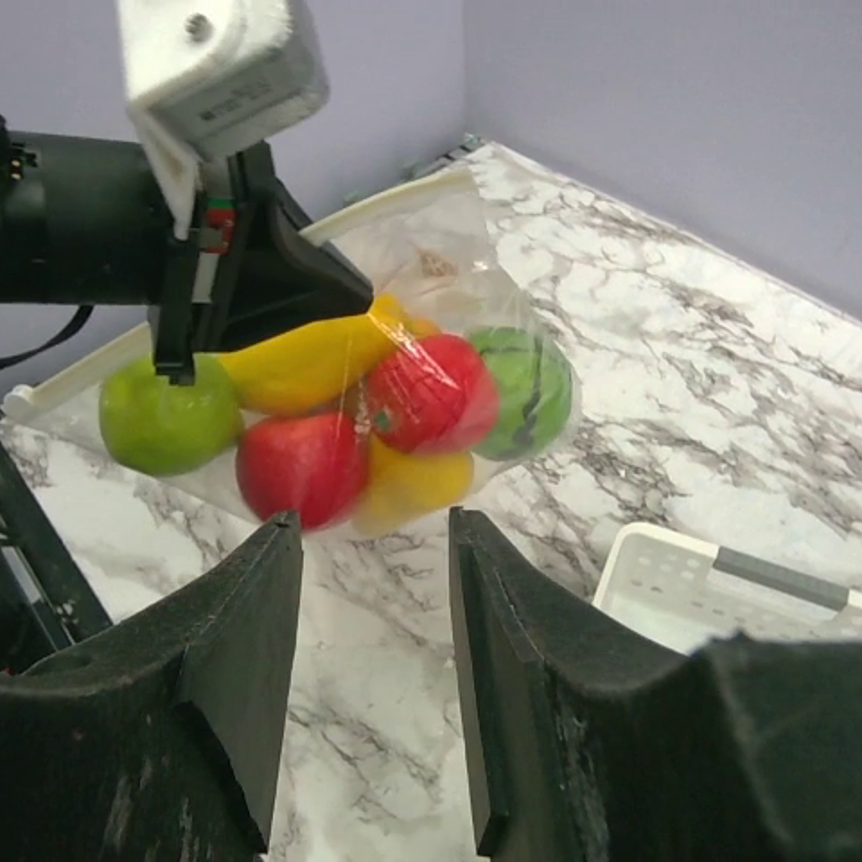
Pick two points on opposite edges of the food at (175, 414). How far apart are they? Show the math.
True size ≈ 5.9 cm
Opposite edges: (99, 417), (239, 413)
Size in the image = sqrt((239 - 99)^2 + (417 - 413)^2) = 140 px
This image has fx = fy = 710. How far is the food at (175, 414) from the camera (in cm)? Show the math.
Depth = focal length * true size / size in the image = 710 * 5.9 / 140 = 29.9 cm
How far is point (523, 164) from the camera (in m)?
0.908
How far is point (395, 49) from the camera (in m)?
0.835
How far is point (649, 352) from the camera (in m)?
0.688
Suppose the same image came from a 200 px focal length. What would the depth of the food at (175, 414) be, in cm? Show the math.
Depth = focal length * true size / size in the image = 200 * 5.9 / 140 = 8.4 cm
